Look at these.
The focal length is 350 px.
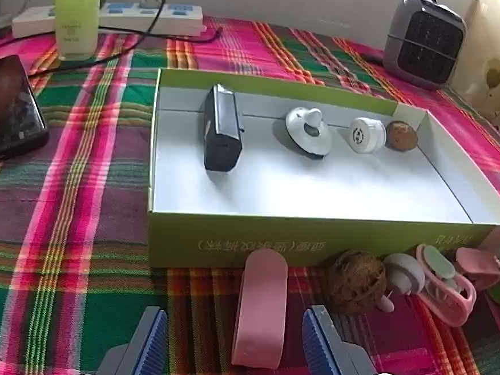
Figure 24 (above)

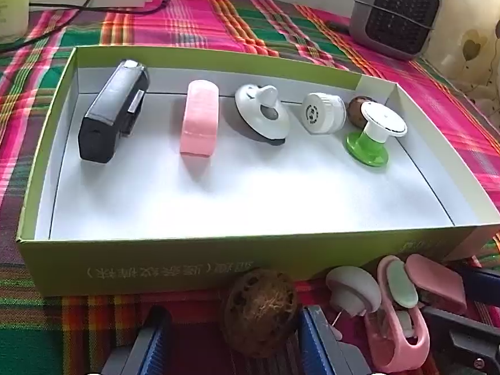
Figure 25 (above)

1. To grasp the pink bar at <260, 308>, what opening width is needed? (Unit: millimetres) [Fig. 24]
18 millimetres.
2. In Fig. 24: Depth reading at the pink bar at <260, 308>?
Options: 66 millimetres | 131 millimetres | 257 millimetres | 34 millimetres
131 millimetres
